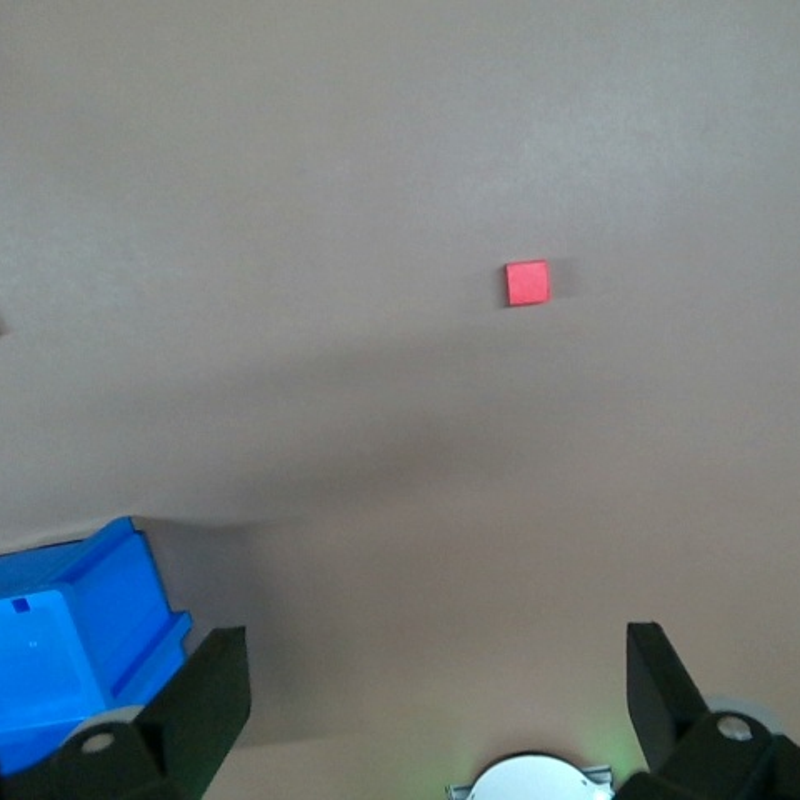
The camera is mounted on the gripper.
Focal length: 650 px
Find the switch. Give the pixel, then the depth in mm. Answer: can't see any switch
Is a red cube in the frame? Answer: yep
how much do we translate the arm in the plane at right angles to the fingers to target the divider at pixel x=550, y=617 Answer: not in the image
